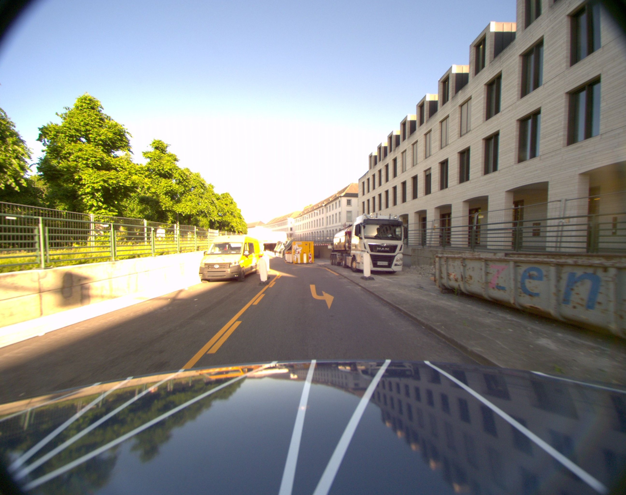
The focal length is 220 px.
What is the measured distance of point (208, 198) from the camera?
27.9 meters

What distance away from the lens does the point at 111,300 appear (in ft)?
22.3

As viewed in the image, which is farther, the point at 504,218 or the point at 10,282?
the point at 504,218

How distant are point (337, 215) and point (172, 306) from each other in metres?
54.1

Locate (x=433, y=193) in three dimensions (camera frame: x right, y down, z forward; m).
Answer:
(11.50, -5.43, 21.11)

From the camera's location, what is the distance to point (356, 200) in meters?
55.2

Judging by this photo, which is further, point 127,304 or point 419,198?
point 419,198

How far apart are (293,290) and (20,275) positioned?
7316mm

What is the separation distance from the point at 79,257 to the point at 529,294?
12.3 meters

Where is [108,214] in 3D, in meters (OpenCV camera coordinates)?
(-13.77, -2.36, 14.69)

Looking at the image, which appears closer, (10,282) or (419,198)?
(10,282)

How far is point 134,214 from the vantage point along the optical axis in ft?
88.3

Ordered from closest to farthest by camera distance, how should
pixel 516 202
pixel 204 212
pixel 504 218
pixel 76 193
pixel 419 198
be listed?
1. pixel 504 218
2. pixel 76 193
3. pixel 516 202
4. pixel 419 198
5. pixel 204 212

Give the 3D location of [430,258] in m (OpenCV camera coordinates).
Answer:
(6.79, 0.52, 12.87)

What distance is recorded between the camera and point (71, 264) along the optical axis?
6.78 m

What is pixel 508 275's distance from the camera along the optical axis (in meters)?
4.68

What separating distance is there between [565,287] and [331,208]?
62001mm

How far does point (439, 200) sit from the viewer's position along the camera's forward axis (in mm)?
20227

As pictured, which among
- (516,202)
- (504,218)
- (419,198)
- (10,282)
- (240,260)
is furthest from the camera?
(419,198)

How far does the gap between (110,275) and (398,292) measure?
922cm

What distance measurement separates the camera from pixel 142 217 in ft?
108

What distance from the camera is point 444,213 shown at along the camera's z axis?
2388cm

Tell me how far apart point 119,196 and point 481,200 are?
86.4 ft
